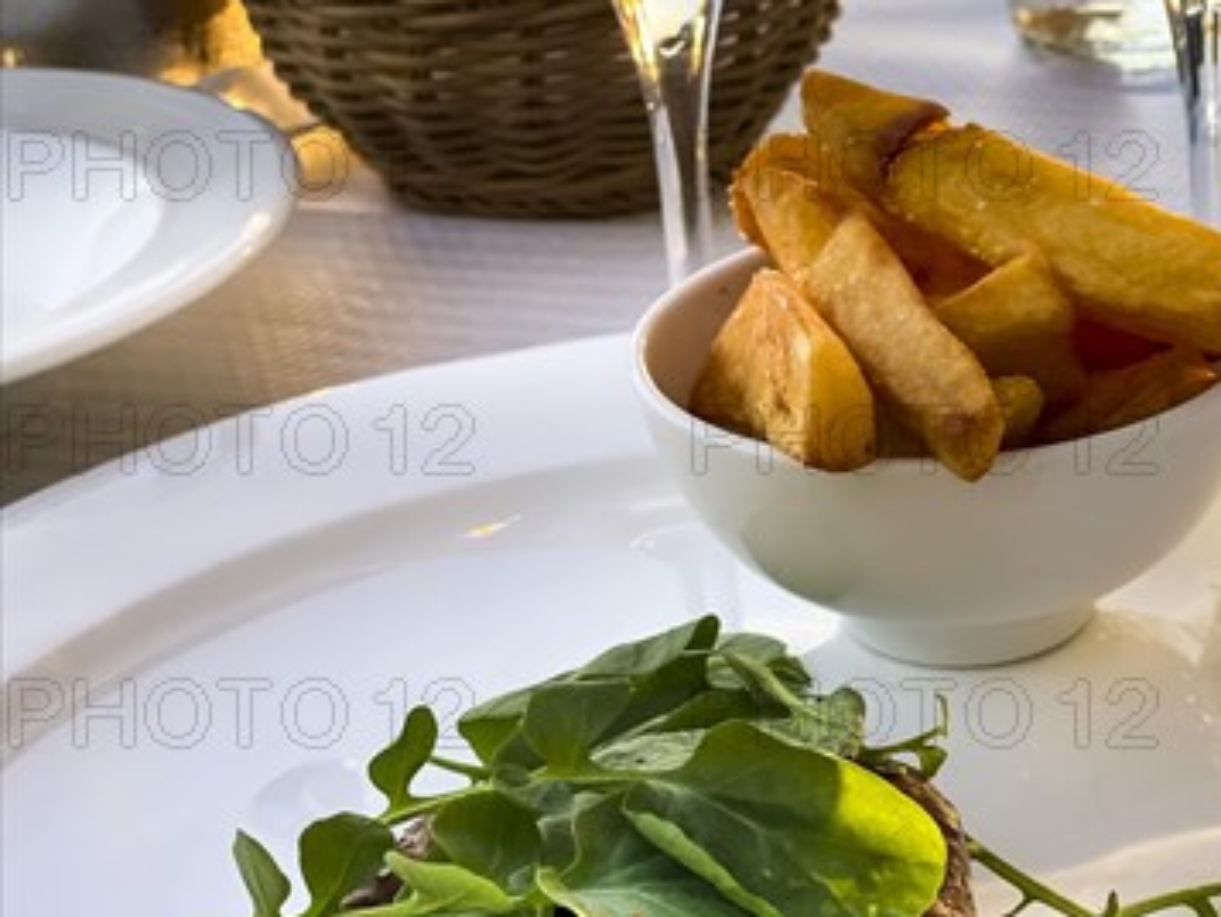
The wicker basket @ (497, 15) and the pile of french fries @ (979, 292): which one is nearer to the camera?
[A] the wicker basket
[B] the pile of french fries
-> B
